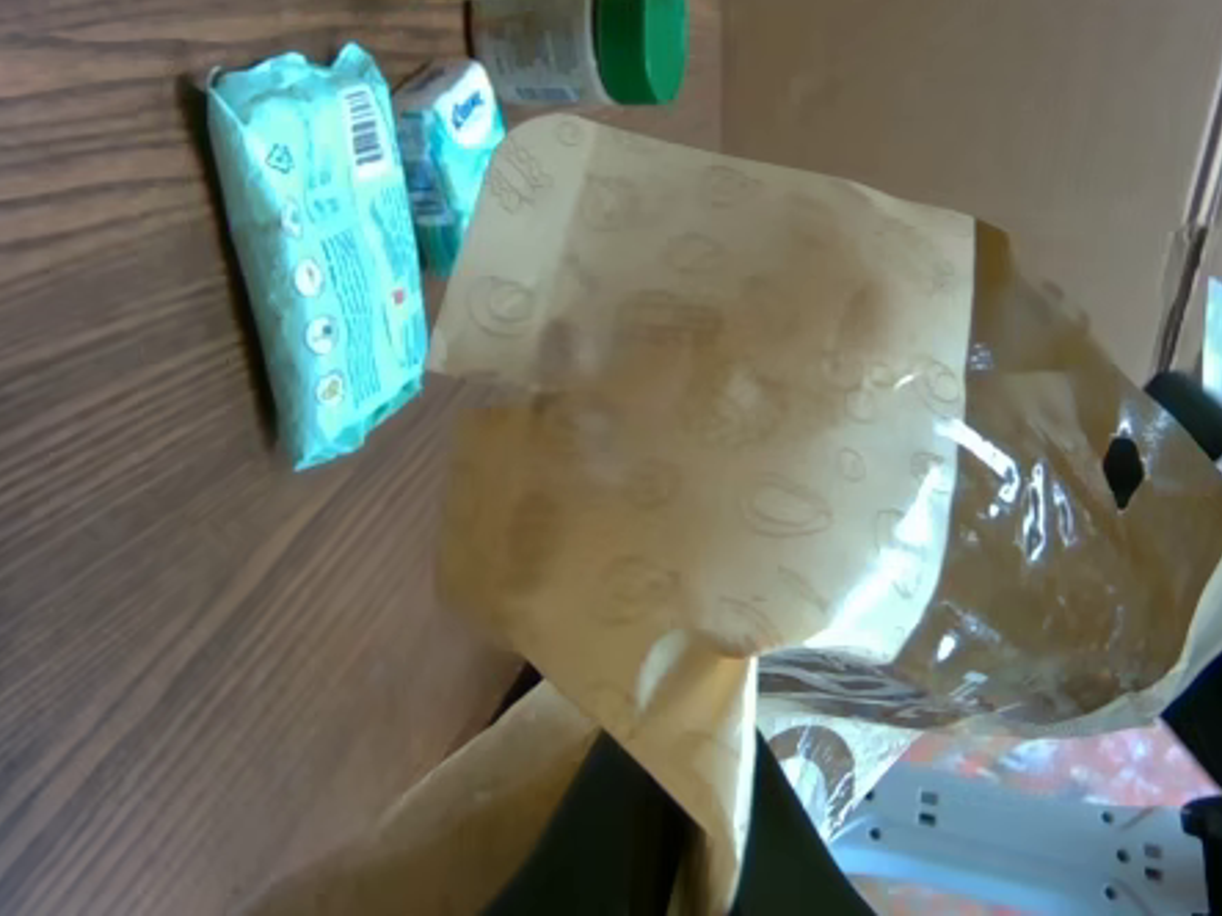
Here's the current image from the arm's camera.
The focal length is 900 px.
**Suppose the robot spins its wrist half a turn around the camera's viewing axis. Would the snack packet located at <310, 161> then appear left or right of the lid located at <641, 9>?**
right

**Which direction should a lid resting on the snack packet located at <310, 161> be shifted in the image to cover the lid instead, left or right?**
right

